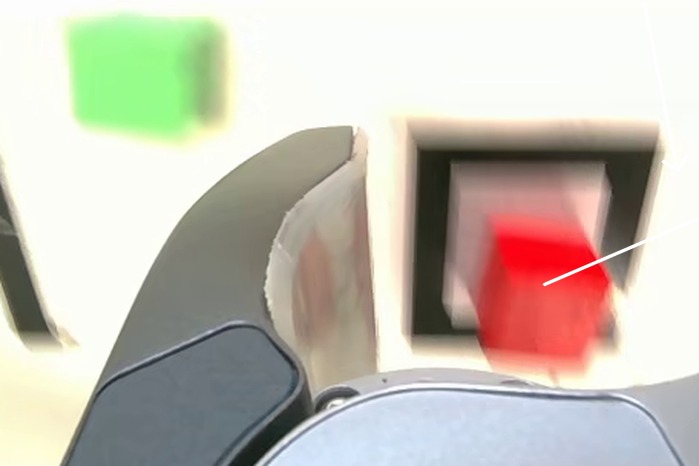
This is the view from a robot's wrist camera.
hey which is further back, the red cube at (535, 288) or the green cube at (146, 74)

The red cube

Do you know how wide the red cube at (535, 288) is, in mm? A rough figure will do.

51 mm

